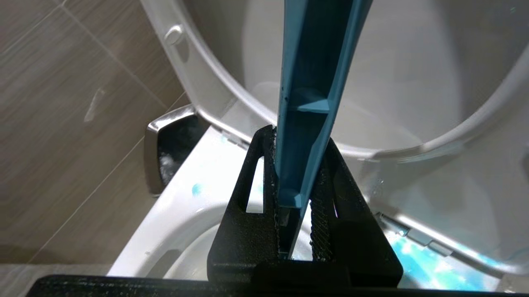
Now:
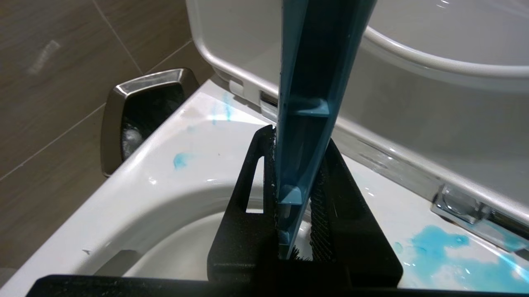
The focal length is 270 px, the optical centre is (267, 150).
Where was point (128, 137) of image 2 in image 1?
[163, 163]
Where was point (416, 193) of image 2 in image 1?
hidden
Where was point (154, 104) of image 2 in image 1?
[179, 133]
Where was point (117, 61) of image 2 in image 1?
[147, 104]
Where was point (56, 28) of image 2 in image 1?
[103, 93]
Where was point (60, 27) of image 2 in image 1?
[105, 91]
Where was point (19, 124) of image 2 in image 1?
[89, 164]
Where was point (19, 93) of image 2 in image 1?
[86, 142]
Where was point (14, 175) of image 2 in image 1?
[91, 199]
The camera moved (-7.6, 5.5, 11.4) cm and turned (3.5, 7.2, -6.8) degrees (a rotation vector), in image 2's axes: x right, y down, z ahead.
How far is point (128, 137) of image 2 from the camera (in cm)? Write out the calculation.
In image 1: (163, 163)
Lens distortion: small
Corrected for the turn = (163, 163) rotated by (-3.5, -7.2, 6.8) degrees = (120, 166)
Disparity in y = 166 - 137 = 29 px
Pixels from centre = 166 - 150 = 16 px
Depth = (focal length * move down - pixels from centre * move ahead) / disparity = (270 * 5.5 - 16 * 11.4) / 29 = (1485 - 182.4) / 29 = 1302.6 / 29 = 44.9 cm
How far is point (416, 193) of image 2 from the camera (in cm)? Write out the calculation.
In image 1: hidden, so can't triangulate
Estimated depth ≈ 22.1 cm
